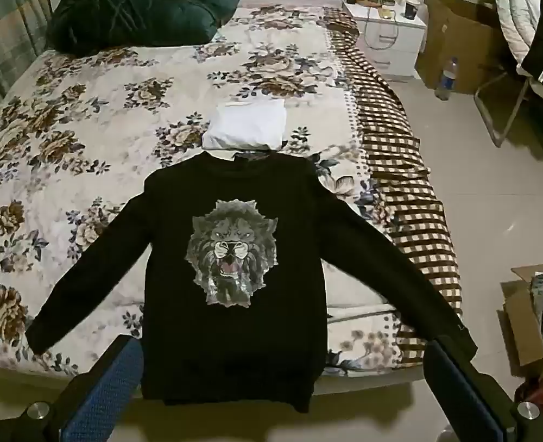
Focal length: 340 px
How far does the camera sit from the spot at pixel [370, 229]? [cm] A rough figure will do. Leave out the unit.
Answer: 71
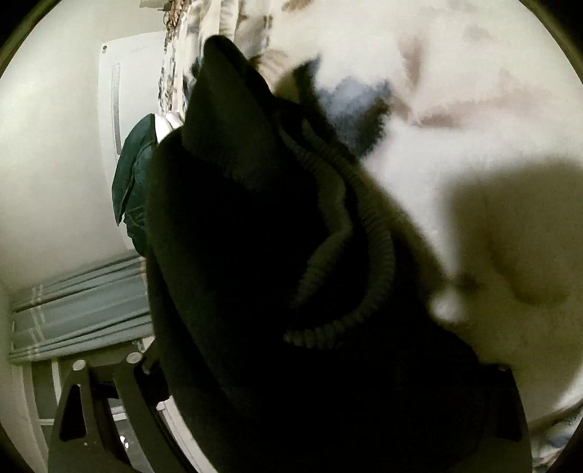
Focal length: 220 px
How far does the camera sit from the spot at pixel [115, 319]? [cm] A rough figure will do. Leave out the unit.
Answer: 177
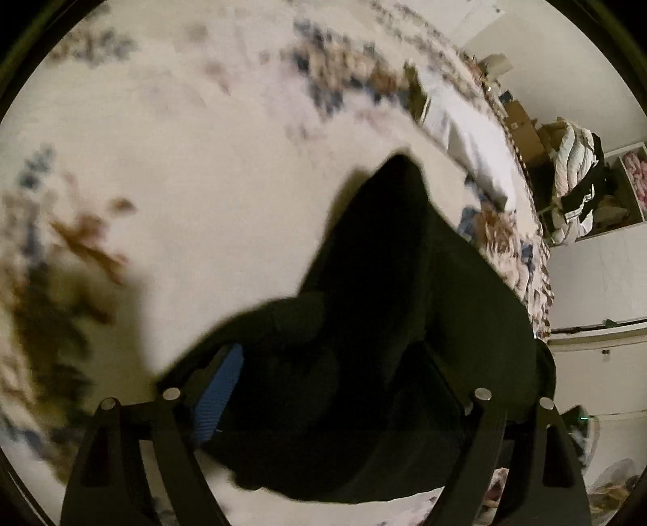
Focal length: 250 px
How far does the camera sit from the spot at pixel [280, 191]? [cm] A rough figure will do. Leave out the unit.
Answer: 14
